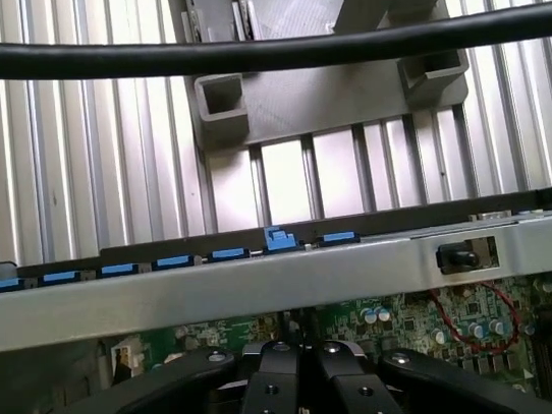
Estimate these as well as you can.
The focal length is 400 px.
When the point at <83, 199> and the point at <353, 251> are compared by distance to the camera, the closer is the point at <353, 251>.
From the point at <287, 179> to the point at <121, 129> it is 12.9 cm.
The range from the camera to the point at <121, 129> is 29.5 cm.
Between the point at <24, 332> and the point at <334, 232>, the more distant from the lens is the point at <334, 232>.
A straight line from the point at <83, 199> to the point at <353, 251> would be 23.3 cm long.
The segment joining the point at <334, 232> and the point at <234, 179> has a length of 8.2 cm.
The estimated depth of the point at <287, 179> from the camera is 29.8 cm.
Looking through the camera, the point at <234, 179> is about 29.6 cm away.
